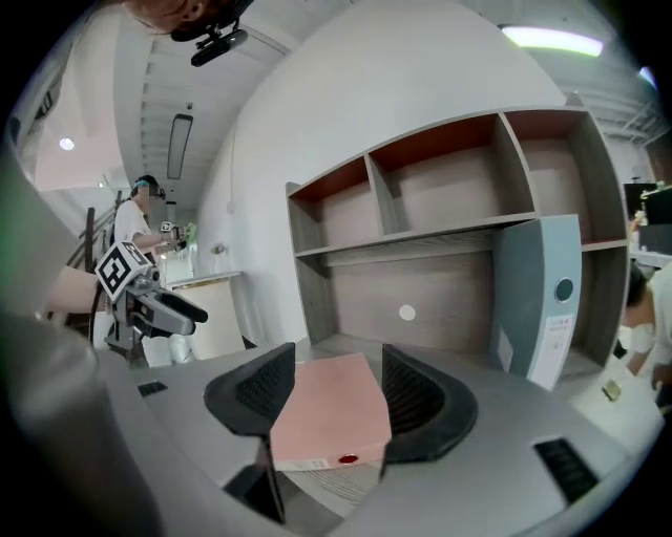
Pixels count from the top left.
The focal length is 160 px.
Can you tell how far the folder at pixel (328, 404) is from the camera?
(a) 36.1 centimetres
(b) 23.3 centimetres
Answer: b
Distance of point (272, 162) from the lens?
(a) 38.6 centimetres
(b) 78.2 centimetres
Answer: b
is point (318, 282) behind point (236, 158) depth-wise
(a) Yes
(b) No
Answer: b
